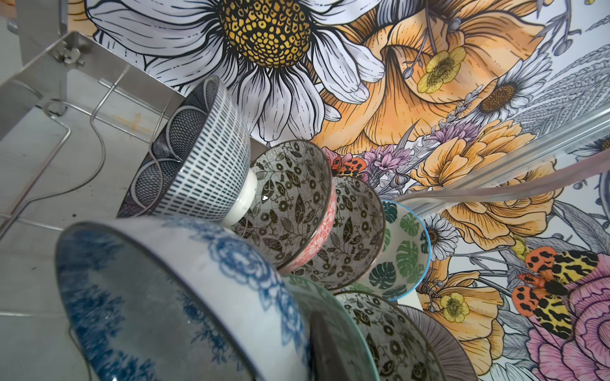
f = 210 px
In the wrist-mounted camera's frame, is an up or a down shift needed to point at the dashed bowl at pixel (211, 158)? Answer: up
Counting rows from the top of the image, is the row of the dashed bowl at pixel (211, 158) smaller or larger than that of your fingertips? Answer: smaller
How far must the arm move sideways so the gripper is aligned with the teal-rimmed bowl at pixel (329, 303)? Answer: right by 0.7 in
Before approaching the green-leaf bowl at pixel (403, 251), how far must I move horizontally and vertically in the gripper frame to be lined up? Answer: right by 5.5 in; down by 3.7 in
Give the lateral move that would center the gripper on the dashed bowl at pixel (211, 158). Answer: left by 1.6 in
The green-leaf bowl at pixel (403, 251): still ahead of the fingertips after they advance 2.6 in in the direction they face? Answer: yes
